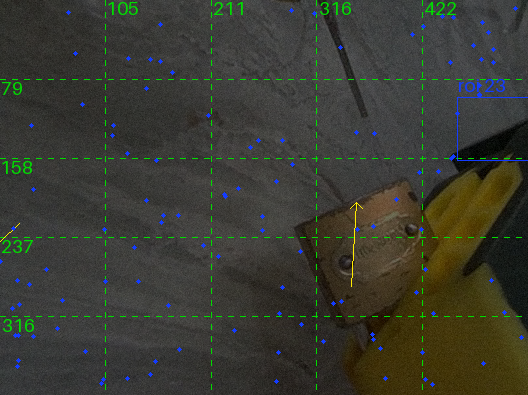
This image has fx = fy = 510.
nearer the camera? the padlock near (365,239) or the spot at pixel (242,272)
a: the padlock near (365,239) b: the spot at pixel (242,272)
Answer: a: the padlock near (365,239)
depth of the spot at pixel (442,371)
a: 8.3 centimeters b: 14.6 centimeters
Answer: a: 8.3 centimeters
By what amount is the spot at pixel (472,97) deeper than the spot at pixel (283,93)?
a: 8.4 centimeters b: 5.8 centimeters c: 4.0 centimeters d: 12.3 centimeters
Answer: d: 12.3 centimeters
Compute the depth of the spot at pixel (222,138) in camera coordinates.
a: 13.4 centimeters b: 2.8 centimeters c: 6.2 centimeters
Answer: a: 13.4 centimeters
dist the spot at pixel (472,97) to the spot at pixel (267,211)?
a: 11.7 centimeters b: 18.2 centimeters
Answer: b: 18.2 centimeters
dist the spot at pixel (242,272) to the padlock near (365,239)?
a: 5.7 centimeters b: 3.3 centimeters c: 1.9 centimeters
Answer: a: 5.7 centimeters
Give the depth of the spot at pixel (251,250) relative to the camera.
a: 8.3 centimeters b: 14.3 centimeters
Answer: b: 14.3 centimeters
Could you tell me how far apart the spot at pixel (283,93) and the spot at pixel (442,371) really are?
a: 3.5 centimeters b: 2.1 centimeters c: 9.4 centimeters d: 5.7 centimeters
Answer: c: 9.4 centimeters
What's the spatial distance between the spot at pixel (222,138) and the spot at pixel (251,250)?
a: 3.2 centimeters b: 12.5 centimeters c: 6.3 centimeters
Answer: a: 3.2 centimeters
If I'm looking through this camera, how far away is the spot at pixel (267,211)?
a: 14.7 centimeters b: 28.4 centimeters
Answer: a: 14.7 centimeters
